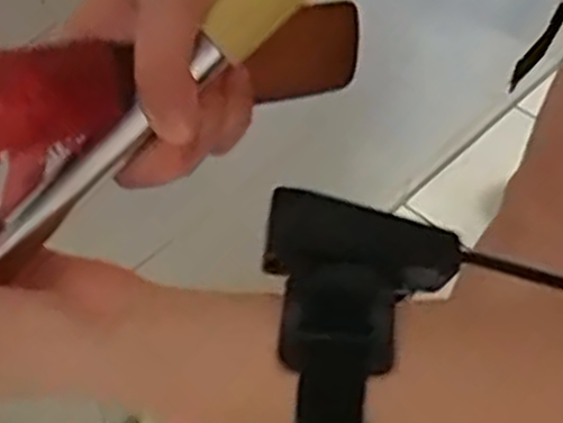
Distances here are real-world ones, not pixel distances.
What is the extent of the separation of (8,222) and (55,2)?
0.638 ft

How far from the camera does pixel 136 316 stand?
277 mm

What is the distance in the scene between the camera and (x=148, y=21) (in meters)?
0.30

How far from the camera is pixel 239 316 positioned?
277mm

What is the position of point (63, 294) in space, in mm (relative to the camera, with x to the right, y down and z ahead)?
(-79, 30, 292)

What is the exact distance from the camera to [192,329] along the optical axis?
0.898 ft

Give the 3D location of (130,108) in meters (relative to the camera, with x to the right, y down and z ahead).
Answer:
(-0.058, -0.039, 0.314)

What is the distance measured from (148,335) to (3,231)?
9.1cm

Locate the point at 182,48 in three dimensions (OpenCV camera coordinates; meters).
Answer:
(-0.037, -0.059, 0.307)

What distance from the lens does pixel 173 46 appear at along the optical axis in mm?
306

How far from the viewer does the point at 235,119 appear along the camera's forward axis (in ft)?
1.11

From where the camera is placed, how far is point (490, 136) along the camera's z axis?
1.45 meters

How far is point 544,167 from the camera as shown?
0.66 m

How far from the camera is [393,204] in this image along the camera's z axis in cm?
137.1
